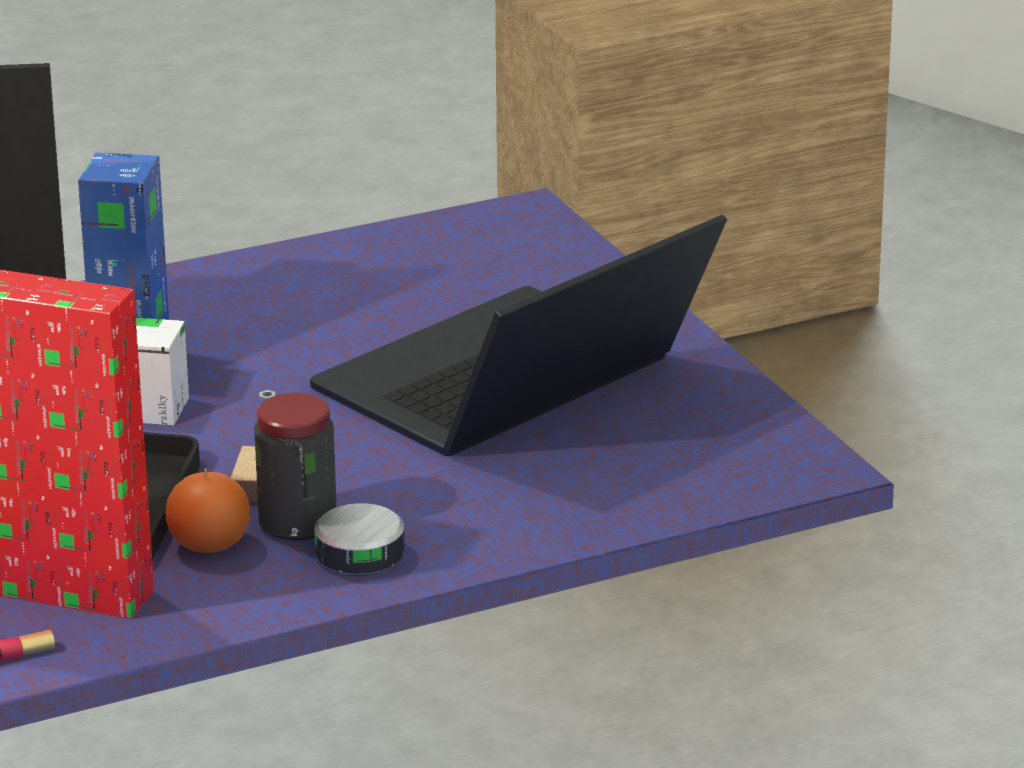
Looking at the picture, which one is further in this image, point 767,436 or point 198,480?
point 767,436

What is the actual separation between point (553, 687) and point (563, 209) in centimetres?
67.1

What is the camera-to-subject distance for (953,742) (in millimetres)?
4099

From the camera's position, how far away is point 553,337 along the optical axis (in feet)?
10.93

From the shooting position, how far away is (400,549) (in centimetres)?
316.6

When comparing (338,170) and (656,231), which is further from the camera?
(338,170)

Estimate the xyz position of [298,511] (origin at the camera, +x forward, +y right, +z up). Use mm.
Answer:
(3193, -203, -121)

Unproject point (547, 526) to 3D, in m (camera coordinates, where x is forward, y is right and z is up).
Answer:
(3.234, 0.034, -0.137)

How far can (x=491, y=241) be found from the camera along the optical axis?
3810 millimetres

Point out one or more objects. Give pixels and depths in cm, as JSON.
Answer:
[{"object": "battery", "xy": [26, 645], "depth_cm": 302.4}, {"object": "jar", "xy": [294, 464], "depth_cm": 316.9}]

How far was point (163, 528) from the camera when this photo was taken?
3217mm

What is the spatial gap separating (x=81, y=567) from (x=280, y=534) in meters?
0.22

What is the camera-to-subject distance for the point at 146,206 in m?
3.43

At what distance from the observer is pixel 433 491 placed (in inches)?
129.81

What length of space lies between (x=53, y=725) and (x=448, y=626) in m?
0.54

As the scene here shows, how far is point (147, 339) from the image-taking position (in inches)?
133.72

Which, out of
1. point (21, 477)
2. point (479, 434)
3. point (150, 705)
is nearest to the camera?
point (21, 477)

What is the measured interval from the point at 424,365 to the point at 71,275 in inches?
74.17
